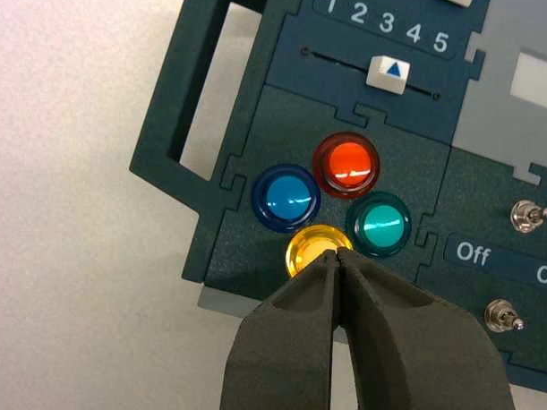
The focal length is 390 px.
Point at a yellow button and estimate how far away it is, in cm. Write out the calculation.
Pixel: (316, 239)
Edge pixels: (286, 258), (341, 231)
Size in pixels = sqrt((341 - 286)^2 + (258 - 231)^2) = 61 px
Actual size: about 2.9 cm
Distance = focal length * actual size / size in pixels = 390 * 2.9 / 61 = 18.5 cm
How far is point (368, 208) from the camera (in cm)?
18.4
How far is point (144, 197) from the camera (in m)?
0.257
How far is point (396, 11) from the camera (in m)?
0.196
